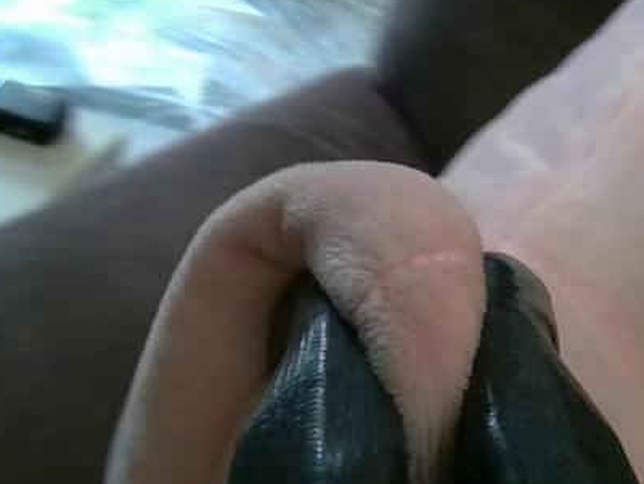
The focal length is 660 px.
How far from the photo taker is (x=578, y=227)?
0.14 m

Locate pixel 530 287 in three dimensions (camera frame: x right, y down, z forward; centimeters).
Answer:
(2.5, 0.5, 7.6)

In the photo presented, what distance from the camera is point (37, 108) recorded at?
77.3cm

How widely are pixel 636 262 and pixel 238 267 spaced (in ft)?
0.31

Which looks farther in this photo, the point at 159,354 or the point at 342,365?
the point at 159,354

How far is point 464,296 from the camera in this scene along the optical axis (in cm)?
6.6

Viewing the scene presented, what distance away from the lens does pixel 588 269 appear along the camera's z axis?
13.0cm

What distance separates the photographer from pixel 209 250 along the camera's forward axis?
0.09m

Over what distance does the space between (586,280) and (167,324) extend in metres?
0.08

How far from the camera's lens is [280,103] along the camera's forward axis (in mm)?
575

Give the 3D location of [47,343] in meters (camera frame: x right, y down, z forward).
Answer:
(-0.120, 0.045, 0.293)

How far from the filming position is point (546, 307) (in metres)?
0.08

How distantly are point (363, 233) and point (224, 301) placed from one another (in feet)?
0.09

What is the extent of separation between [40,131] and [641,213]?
738 mm

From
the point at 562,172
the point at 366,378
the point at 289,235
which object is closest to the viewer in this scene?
the point at 366,378

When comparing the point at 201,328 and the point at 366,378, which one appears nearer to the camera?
the point at 366,378

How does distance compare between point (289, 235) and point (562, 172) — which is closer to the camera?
point (289, 235)

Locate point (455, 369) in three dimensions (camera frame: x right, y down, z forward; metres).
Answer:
(0.013, 0.012, 0.061)

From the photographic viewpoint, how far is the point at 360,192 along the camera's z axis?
0.07 m

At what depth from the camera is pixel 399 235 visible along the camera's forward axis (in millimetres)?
69

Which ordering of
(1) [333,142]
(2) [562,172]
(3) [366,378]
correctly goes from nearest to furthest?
(3) [366,378]
(2) [562,172]
(1) [333,142]
